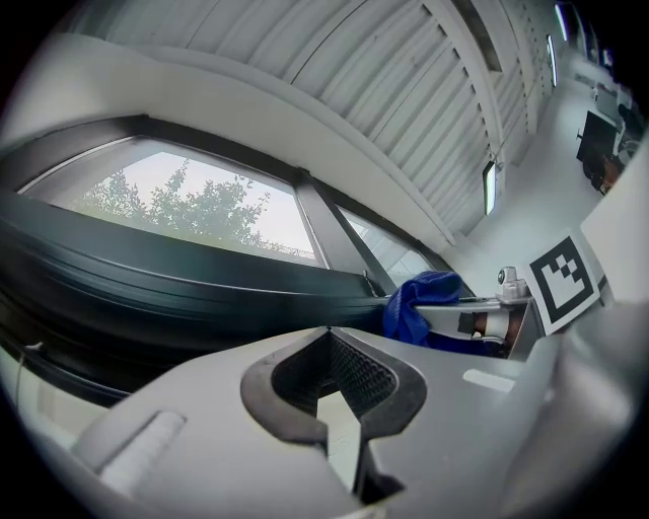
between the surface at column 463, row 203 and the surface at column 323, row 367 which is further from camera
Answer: the surface at column 463, row 203
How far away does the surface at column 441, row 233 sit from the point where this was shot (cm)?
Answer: about 185.5 cm
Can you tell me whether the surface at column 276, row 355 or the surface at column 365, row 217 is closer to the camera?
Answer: the surface at column 276, row 355
